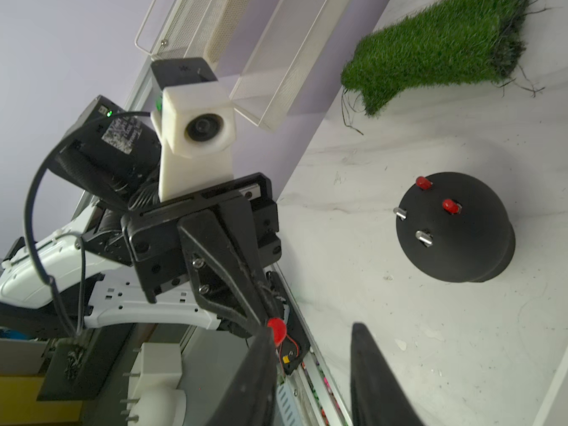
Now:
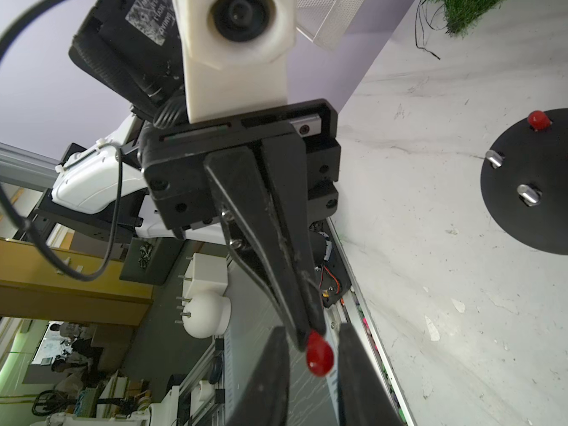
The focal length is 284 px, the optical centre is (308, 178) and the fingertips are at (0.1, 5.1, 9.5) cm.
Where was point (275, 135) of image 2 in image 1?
[228, 198]
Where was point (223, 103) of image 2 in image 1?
[187, 183]
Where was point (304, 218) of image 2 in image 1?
[256, 260]
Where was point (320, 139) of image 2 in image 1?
[261, 200]
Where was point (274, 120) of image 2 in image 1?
[226, 191]
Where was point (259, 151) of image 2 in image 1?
[218, 211]
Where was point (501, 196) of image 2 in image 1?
[410, 242]
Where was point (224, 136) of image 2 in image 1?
[190, 205]
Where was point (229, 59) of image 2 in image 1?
[196, 152]
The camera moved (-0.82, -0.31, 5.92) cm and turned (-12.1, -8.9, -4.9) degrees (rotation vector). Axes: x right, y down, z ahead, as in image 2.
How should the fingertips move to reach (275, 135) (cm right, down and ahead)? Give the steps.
Same point in image 1: (228, 198)
Lens distortion: small, but non-square pixels can throw off triangulation
Estimated depth ≈ 13.8 cm
Right of the camera = (x − centre x) × depth ÷ focal length = (275 − 308) × 13.8 ÷ 284 = -1.6 cm
Down from the camera = (y − centre y) × depth ÷ focal length = (135 − 178) × 13.8 ÷ 284 = -2.1 cm
From the fingertips = (right, down, depth) − fingertips = (-1.6, -2.1, 13.8) − (0.1, 5.1, 9.5) = (-1.7, -7.2, 4.3) cm
Would the fingertips close on that exact spot? no
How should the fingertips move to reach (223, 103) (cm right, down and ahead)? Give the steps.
Same point in image 1: (187, 183)
Lens distortion: small, but non-square pixels can throw off triangulation
Estimated depth ≈ 13.8 cm
Right of the camera ≈ -4.1 cm
Down from the camera ≈ -3.4 cm
From the fingertips = (right, down, depth) − fingertips = (-4.1, -3.4, 13.8) − (0.1, 5.1, 9.5) = (-4.2, -8.5, 4.3) cm
Would the fingertips close on that exact spot? no
